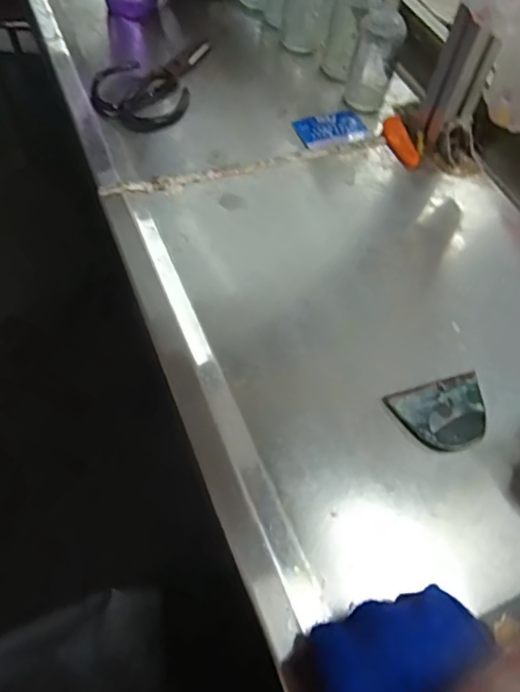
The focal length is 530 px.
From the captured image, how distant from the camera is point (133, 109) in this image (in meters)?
0.607

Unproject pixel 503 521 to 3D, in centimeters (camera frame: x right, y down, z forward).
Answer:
(17.9, 13.0, 39.2)

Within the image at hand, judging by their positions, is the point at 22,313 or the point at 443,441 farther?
the point at 22,313

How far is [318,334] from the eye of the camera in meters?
0.476

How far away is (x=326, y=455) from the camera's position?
40.9 centimetres

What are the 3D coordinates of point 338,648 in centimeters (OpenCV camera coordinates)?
(4.5, 17.3, 30.3)

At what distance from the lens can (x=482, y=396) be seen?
0.445 metres

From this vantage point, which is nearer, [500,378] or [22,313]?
[500,378]

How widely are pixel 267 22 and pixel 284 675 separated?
0.776m

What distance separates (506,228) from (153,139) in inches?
15.80

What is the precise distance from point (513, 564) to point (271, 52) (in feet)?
2.263

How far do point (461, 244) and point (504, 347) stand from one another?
0.458ft

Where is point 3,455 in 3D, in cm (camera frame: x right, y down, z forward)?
(-49.8, 21.4, 103.2)

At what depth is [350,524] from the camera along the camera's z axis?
0.381 metres

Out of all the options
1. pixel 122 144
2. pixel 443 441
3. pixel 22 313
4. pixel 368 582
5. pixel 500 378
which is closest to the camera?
pixel 368 582

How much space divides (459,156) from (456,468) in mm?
386

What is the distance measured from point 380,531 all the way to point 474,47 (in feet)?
1.558

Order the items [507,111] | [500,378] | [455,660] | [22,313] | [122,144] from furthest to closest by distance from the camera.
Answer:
[22,313] → [122,144] → [507,111] → [500,378] → [455,660]

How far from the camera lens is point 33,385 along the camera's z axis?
108.7 centimetres

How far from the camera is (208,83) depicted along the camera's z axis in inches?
25.03

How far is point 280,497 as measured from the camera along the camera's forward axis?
1.265 feet

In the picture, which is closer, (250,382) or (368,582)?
(368,582)

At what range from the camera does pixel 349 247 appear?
1.789 feet
